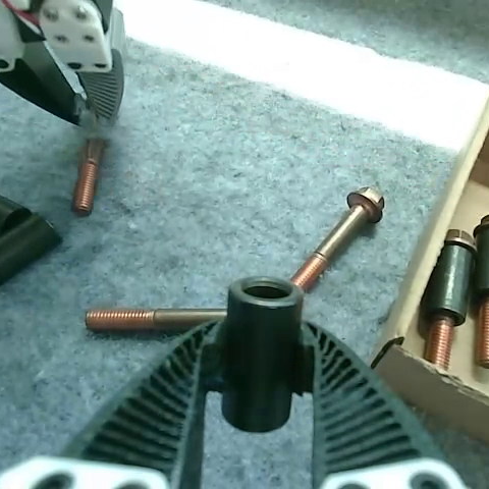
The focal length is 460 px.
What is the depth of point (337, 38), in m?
0.320
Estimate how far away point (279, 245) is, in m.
0.228
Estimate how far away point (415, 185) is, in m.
0.254
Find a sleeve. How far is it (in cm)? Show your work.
Position in the image: (265, 366)
Edges: (251, 432), (266, 277)
Size in pixels = √((266 − 251)² + (432 − 277)²) = 156 px
Real size ≈ 4.1 cm
Depth = focal length × real size / size in pixels = 460 × 4.1 / 156 = 12.1 cm
